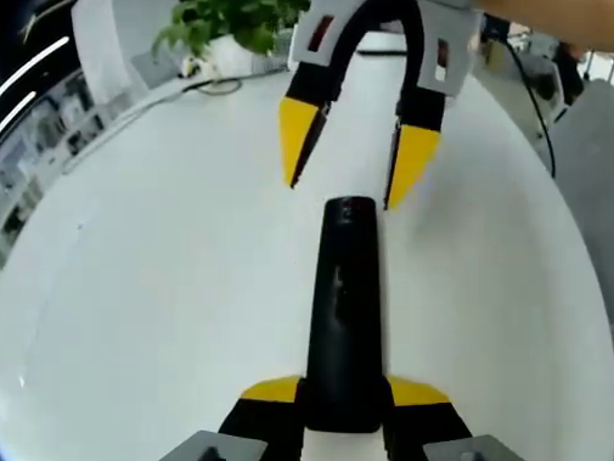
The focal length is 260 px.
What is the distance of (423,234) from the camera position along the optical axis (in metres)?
0.175

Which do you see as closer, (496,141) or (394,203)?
(394,203)

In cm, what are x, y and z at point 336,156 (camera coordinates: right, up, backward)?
(2.8, 7.5, -25.3)

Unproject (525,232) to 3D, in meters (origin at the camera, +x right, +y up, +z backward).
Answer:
(0.180, 0.001, -0.158)

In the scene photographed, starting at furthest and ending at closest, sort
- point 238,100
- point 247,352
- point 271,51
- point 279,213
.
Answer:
point 271,51
point 238,100
point 279,213
point 247,352

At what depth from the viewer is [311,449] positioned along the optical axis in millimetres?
98

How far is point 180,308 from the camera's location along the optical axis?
16.6cm

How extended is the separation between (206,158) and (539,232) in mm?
366

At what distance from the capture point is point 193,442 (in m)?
0.051

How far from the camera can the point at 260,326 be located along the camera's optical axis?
0.149 m

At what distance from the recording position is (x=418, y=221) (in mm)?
182

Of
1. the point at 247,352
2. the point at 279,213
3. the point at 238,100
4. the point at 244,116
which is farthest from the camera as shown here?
the point at 238,100

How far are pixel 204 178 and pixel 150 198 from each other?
3.04 inches

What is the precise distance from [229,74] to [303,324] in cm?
69.0

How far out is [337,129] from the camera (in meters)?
0.292

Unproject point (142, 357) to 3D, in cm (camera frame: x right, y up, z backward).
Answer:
(-12.4, -8.7, -14.4)

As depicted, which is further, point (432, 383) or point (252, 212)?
point (252, 212)

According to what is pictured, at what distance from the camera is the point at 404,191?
128 millimetres

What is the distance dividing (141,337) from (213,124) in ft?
1.084

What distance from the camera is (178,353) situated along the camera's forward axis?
144 mm

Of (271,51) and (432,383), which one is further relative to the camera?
(271,51)

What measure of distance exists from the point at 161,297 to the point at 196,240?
57 millimetres

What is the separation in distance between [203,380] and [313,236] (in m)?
0.125
